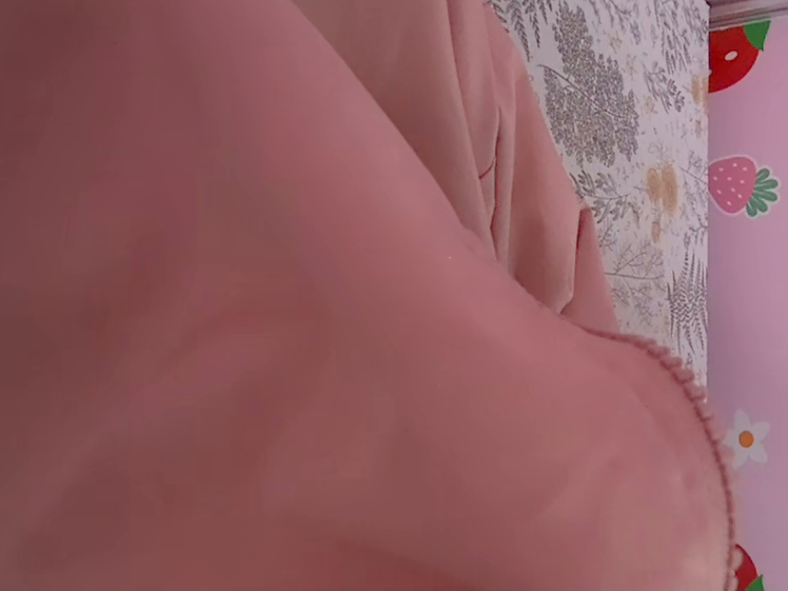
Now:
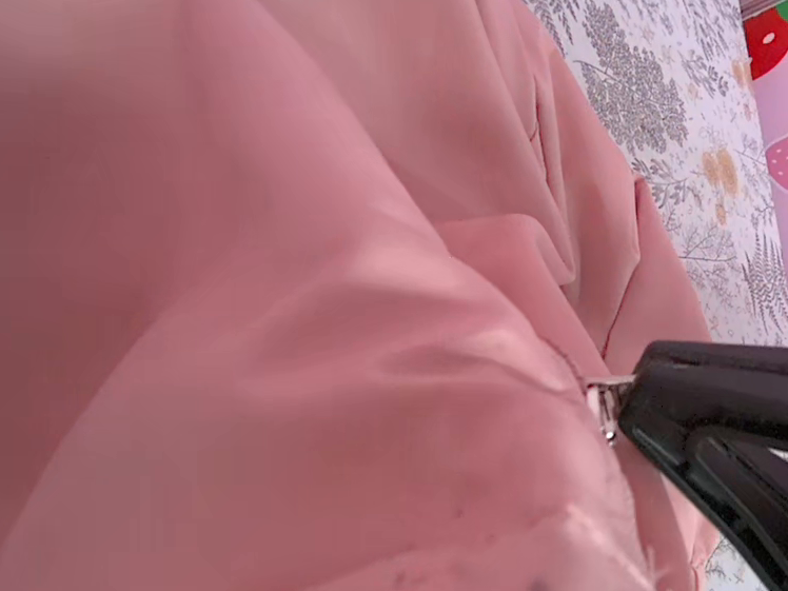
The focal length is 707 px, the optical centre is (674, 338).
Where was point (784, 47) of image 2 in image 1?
[744, 68]
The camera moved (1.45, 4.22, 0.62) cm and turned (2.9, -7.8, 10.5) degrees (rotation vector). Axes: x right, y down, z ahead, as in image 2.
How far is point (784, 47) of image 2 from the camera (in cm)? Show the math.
Same point in image 1: (744, 68)
Lens distortion: small, but non-square pixels can throw off triangulation
Depth by eye ~ 82.7 cm
